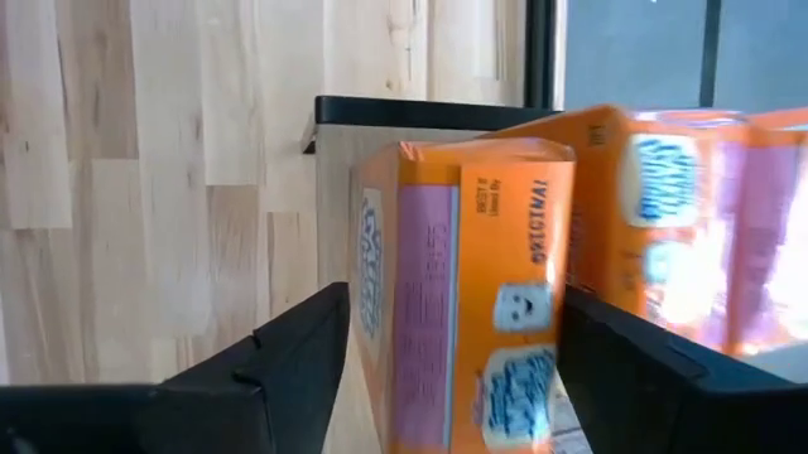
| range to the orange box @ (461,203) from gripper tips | 4 centimetres |
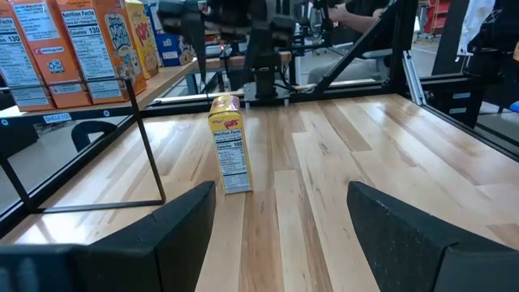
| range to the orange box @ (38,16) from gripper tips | 34 centimetres |
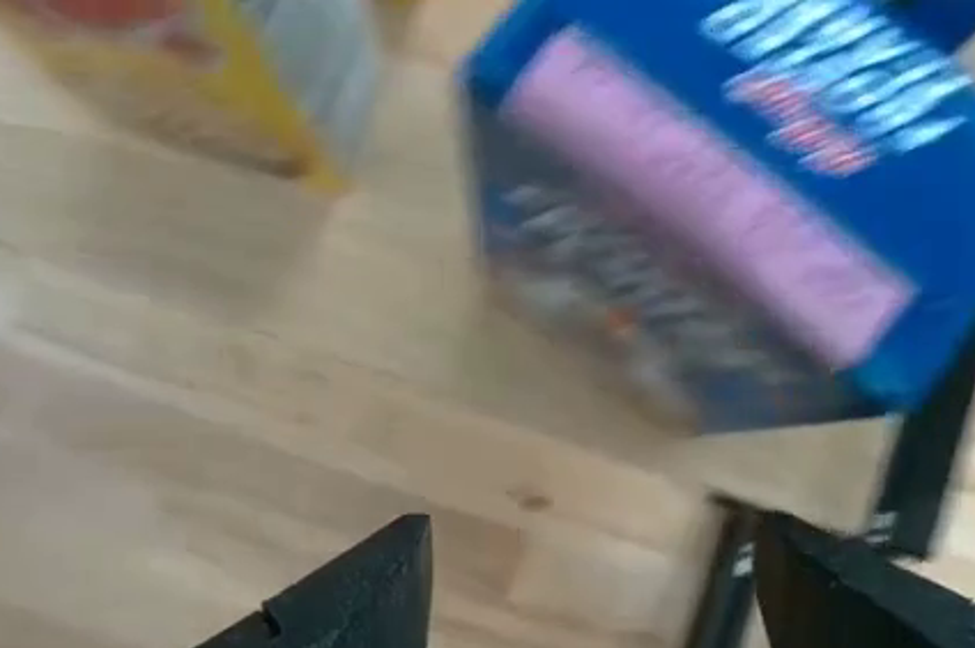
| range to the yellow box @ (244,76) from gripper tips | 12 centimetres |
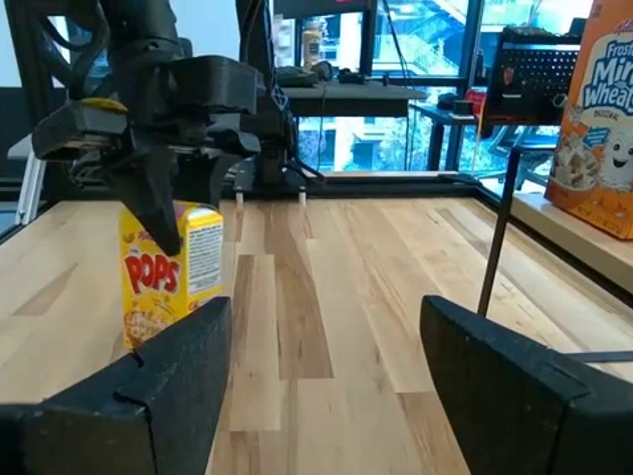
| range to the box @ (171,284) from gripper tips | 23 centimetres |
